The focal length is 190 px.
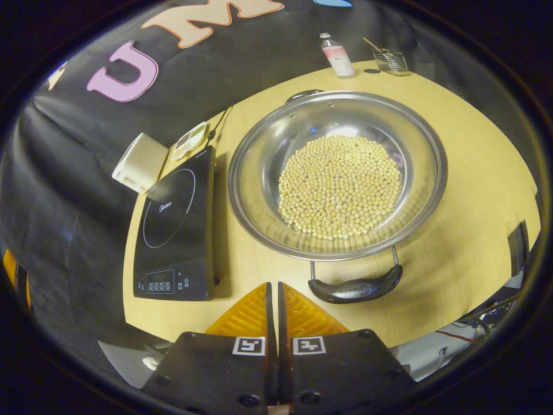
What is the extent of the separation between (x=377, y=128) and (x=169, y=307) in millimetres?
559

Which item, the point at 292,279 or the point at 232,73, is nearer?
the point at 292,279

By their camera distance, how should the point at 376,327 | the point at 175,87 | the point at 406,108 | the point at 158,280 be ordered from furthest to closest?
the point at 175,87 > the point at 158,280 > the point at 406,108 > the point at 376,327

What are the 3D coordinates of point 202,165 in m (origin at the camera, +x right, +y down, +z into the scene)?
(-0.154, -0.101, 0.356)

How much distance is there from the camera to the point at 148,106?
1.514 feet

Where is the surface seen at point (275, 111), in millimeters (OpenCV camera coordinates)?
(-1, -185, 276)

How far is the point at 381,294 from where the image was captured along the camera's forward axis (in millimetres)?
150

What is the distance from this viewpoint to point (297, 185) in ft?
0.93

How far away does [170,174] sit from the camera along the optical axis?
0.40 m

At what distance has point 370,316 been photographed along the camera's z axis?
15.8cm

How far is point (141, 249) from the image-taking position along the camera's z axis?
0.33 metres

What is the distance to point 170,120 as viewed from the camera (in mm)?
557

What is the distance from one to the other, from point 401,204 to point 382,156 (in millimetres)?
95

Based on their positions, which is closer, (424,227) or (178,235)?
(424,227)

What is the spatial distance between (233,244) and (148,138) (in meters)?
0.65

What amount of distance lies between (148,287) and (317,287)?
1.037ft

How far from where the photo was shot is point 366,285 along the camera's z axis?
6.24 inches

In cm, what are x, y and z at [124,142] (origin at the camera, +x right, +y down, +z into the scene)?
(-64.0, -32.0, 54.0)

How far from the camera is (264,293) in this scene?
4.75 inches

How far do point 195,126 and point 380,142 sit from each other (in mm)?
661

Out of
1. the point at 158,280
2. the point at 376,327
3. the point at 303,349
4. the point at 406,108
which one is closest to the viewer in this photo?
the point at 303,349

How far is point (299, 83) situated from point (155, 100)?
0.51m

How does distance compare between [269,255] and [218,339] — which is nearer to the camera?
[218,339]
